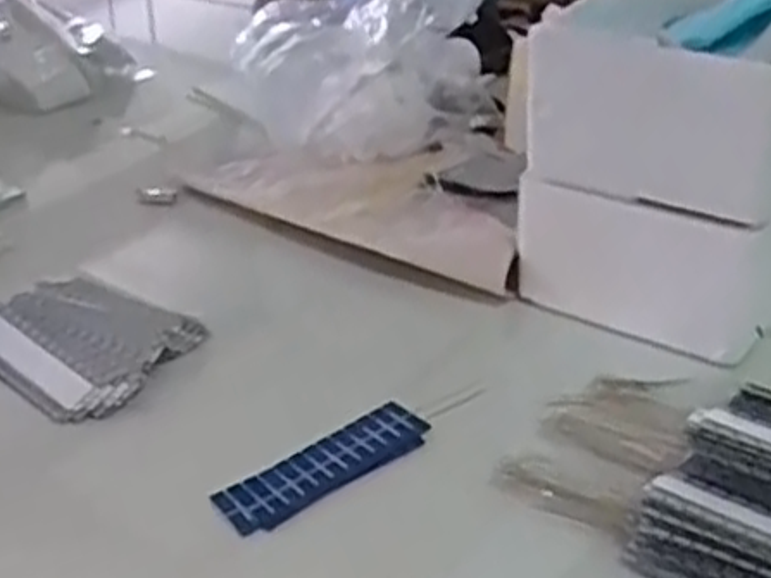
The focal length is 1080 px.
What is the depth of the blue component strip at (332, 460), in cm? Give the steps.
Endpoints: (226, 520), (420, 417)
Real size ≈ 12.7 cm
Size in pixels = √((420 - 226)² + (520 - 417)²) = 220 px
Distance = focal length · real size / size in pixels = 1080 · 12.7 / 220 = 62.3 cm
